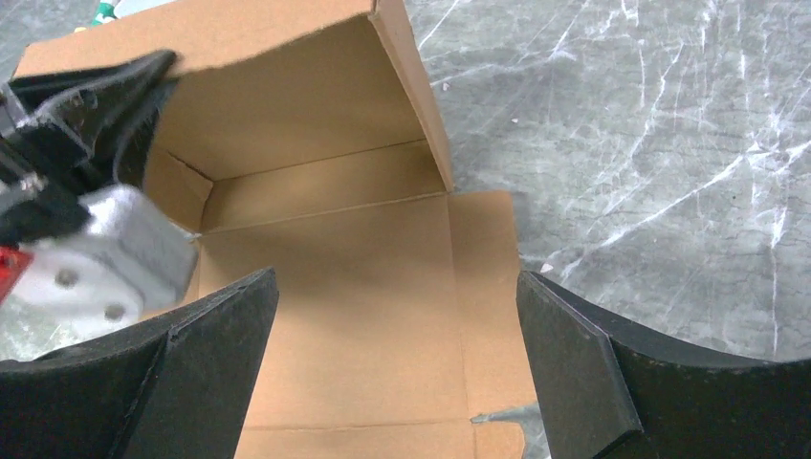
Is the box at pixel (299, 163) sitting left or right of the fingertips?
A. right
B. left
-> B. left
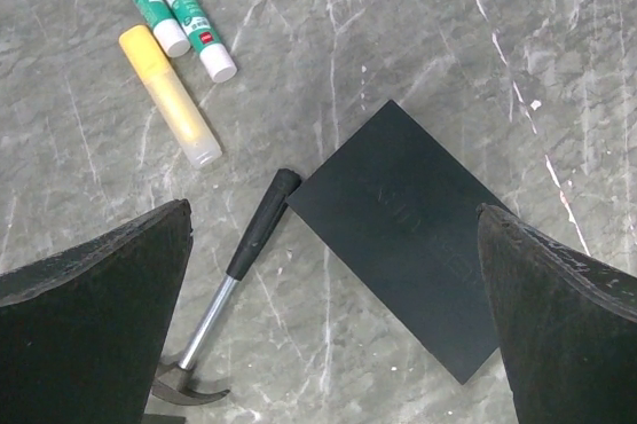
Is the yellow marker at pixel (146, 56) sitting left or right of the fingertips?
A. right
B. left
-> B. left
